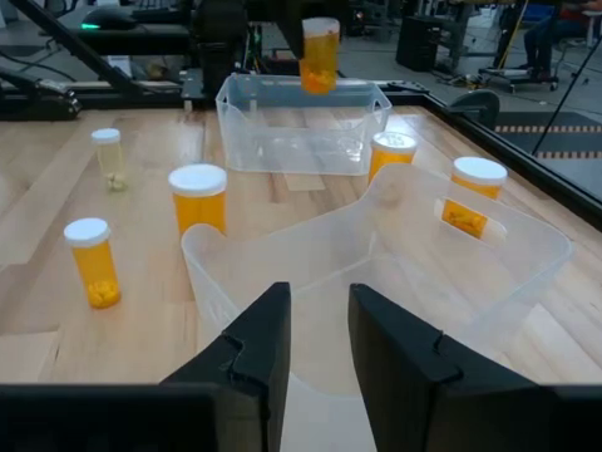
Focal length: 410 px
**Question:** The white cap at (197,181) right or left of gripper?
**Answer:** Left.

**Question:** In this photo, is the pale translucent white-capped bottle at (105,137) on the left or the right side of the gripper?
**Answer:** Left.

